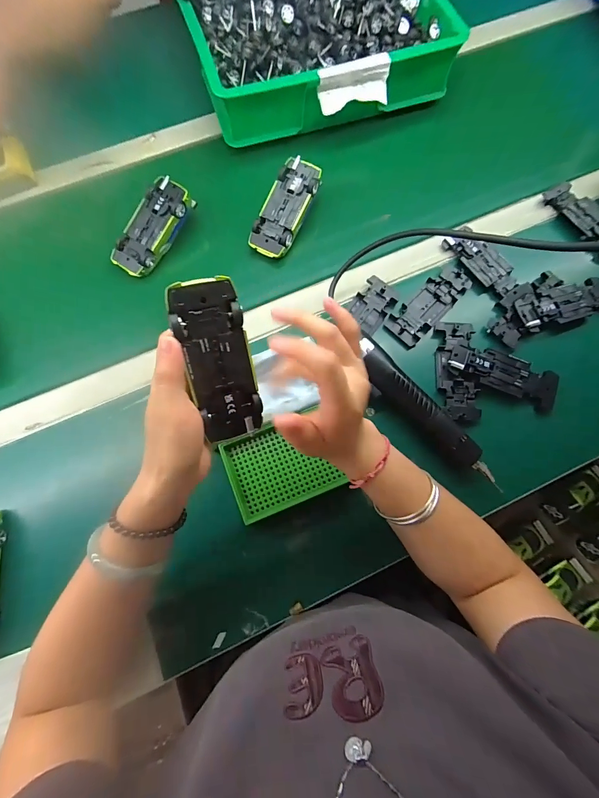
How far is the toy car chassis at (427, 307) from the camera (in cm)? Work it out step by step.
Edge pixels: (397, 338), (464, 273)
Actual size across the view ~ 12.1 cm
Size in the image = sqrt((464 - 397)**2 + (338 - 273)**2) = 93 px
Focal length ~ 340 px
Distance = focal length * actual size / size in the image = 340 * 12.1 / 93 = 44.2 cm
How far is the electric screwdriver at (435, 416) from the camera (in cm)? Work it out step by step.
Edge pixels: (362, 355), (502, 491)
Actual size across the view ~ 21.5 cm
Size in the image = sqrt((502 - 362)**2 + (491 - 355)**2) = 195 px
Distance = focal length * actual size / size in the image = 340 * 21.5 / 195 = 37.5 cm
